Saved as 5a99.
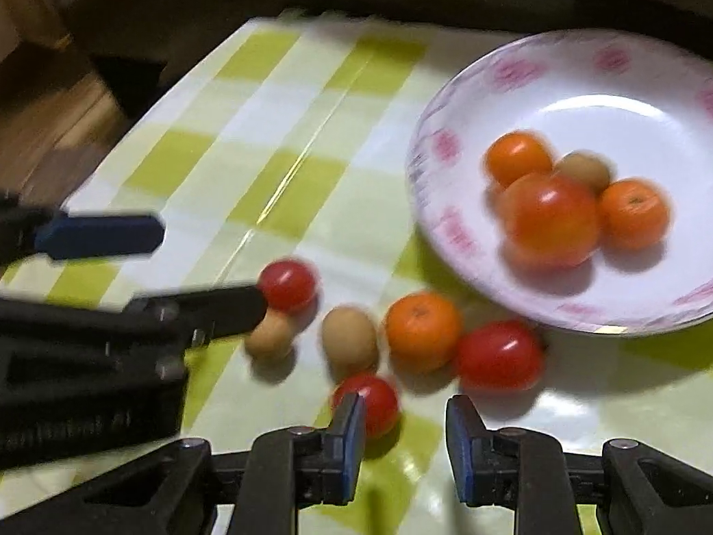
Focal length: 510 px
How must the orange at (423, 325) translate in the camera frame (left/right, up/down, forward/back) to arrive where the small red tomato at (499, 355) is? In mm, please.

29 mm to the right, 11 mm down, 13 mm back

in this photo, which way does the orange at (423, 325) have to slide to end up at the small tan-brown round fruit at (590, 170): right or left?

right

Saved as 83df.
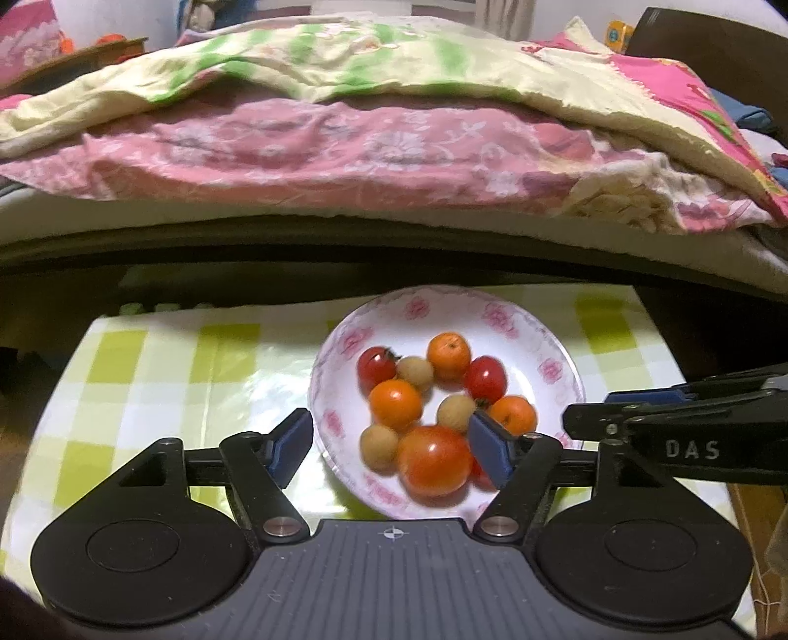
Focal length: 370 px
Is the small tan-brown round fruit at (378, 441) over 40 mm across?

no

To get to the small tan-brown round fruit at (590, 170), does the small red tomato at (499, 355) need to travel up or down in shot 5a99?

up

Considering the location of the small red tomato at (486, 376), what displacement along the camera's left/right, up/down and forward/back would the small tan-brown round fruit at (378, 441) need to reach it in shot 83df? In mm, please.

71 mm to the right, 35 mm up, 30 mm forward

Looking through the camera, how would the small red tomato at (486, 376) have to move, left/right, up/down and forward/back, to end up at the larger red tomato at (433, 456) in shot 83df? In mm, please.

40 mm to the left, 38 mm down, 49 mm back

